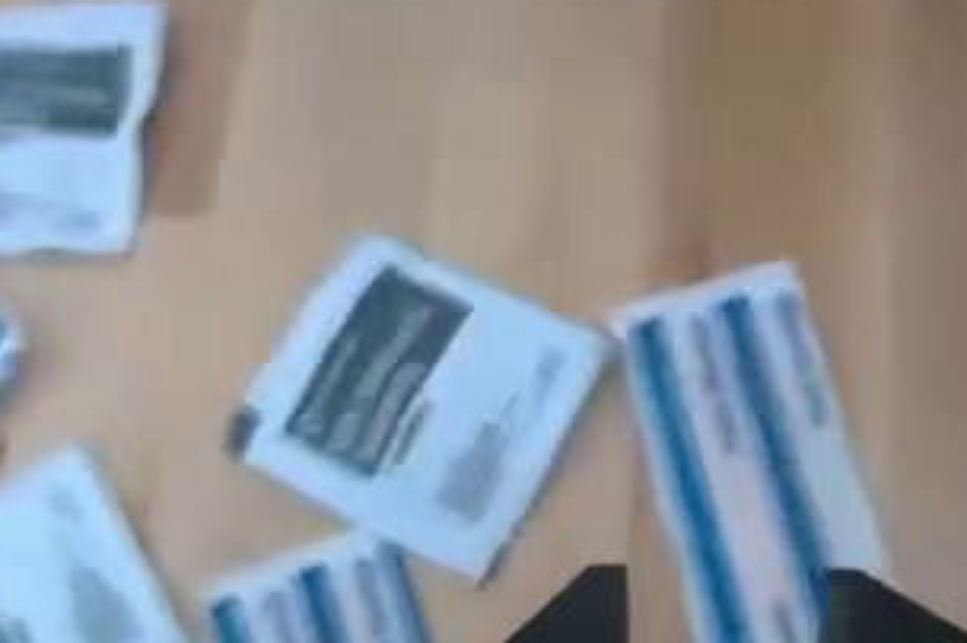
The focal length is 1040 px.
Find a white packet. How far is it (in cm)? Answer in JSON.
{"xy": [424, 383], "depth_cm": 18.9}
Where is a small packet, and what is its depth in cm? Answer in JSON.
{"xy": [319, 622], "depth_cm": 18.1}
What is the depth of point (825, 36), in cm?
20.2
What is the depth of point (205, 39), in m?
0.215
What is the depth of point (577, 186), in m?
0.198
